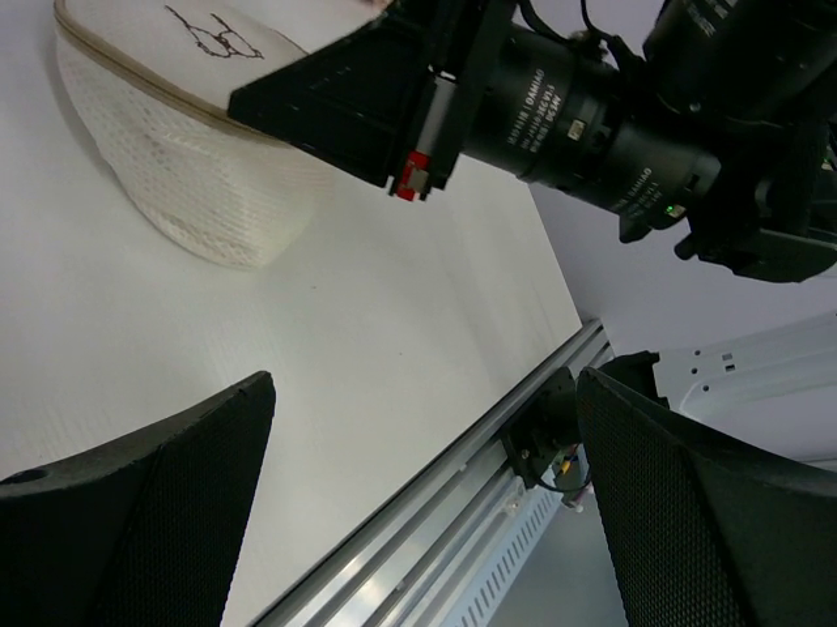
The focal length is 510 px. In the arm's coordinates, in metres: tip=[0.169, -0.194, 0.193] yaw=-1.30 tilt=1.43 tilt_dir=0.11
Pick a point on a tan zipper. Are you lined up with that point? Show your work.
Tan zipper: at (85, 39)
Going straight down, the gripper lands at: (147, 464)
Offset right in the picture ≈ -0.096 m
Offset up in the picture ≈ 0.172 m
Picture right, in the arm's axes = (cos(yaw), sin(yaw)) = (cos(-1.30), sin(-1.30)) = (0.267, -0.964)
Picture up, in the arm's axes = (-sin(yaw), cos(yaw)) = (0.964, 0.267)
Move = offset right × picture right + offset up × picture up = -0.096 × (0.267, -0.964) + 0.172 × (0.964, 0.267) = (0.140, 0.138) m
Goal = tip + move = (0.169, -0.194) + (0.140, 0.138) = (0.309, -0.056) m
Length of the move = √(0.140² + 0.138²) = 0.197 m
Lined up (within 0.02 m)? 0.197 ≥ 0.02, so no
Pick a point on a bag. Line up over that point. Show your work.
Bag: at (152, 68)
Going straight down, the gripper lands at: (147, 464)
Offset right in the picture ≈ -0.070 m
Offset up in the picture ≈ 0.162 m
Picture right, in the arm's axes = (cos(yaw), sin(yaw)) = (cos(-1.30), sin(-1.30)) = (0.267, -0.964)
Picture up, in the arm's axes = (-sin(yaw), cos(yaw)) = (0.964, 0.267)
Move = offset right × picture right + offset up × picture up = -0.070 × (0.267, -0.964) + 0.162 × (0.964, 0.267) = (0.137, 0.111) m
Goal = tip + move = (0.169, -0.194) + (0.137, 0.111) = (0.306, -0.083) m
Length of the move = √(0.137² + 0.111²) = 0.176 m
Lined up already (within 0.02 m)? 0.176 ≥ 0.02, so no
